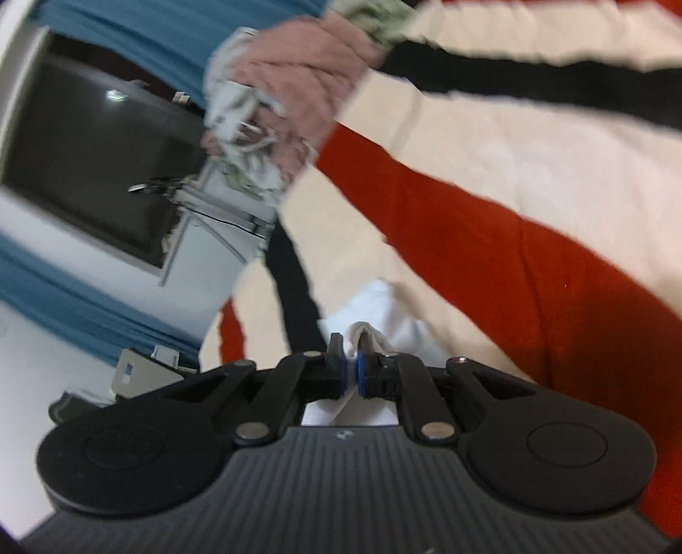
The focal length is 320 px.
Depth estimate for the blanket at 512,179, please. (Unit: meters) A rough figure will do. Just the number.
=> 0.23
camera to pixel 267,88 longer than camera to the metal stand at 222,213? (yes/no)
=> no
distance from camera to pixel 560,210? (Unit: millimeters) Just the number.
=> 179
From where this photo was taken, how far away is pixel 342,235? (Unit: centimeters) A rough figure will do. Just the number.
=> 39
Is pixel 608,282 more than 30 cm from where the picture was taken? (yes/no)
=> no
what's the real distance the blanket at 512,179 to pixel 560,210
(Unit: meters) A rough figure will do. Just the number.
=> 0.06
